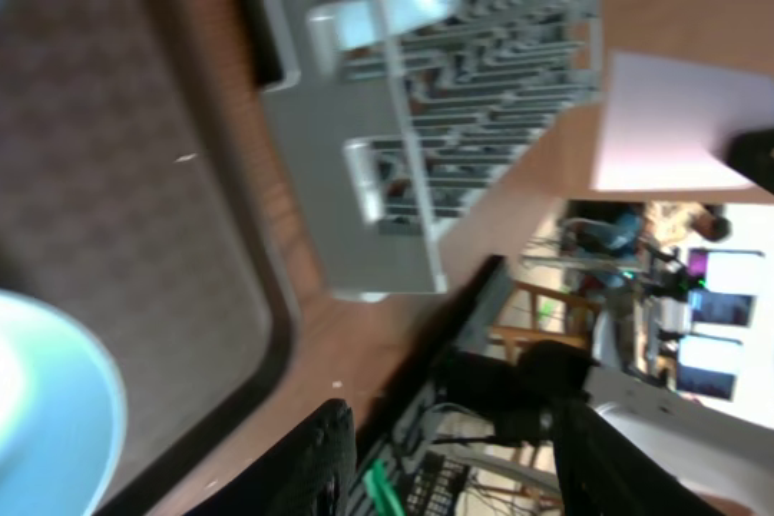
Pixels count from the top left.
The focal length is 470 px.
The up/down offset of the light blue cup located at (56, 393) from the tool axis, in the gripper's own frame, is 5.9 centimeters down.
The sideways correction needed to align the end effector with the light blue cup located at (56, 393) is 16.0 centimeters left.
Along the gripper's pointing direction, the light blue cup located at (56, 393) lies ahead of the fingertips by 7.3 centimeters.
